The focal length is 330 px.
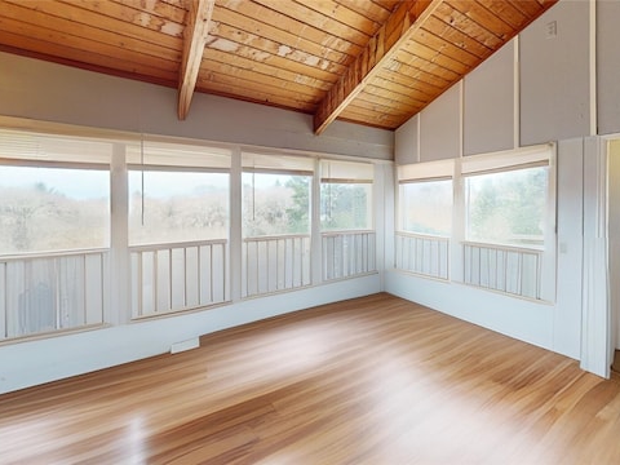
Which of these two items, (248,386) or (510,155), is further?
(510,155)

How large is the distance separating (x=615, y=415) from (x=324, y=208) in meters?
3.64

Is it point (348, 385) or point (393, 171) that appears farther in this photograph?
point (393, 171)

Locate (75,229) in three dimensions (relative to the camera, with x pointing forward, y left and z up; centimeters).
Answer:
(309, 208, 3)

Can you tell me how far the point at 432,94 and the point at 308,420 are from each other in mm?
4133

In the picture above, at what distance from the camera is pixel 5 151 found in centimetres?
279

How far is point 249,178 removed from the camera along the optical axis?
13.5 feet

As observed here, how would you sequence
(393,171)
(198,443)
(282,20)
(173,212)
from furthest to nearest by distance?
(393,171)
(173,212)
(282,20)
(198,443)

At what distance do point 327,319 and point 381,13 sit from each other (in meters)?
3.36

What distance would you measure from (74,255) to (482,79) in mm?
4599

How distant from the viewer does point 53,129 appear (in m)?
2.92

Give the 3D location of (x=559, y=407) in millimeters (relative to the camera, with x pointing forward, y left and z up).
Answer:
(2306, -1802, -1258)

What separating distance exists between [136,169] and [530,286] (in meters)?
4.19

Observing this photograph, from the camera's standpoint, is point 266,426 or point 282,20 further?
point 282,20

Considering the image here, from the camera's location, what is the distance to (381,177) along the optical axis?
5.36 m

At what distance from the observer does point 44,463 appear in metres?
1.96

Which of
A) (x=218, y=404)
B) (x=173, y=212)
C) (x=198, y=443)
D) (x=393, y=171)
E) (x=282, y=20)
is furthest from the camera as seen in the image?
(x=393, y=171)

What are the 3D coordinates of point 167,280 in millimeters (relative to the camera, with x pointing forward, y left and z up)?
(3546, 1468, -502)

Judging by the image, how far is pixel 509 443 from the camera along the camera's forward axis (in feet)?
6.44

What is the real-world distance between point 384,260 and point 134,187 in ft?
12.2

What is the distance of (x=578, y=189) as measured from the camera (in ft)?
9.66

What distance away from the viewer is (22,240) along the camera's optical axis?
2892 mm

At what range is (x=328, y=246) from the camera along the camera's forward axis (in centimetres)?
489
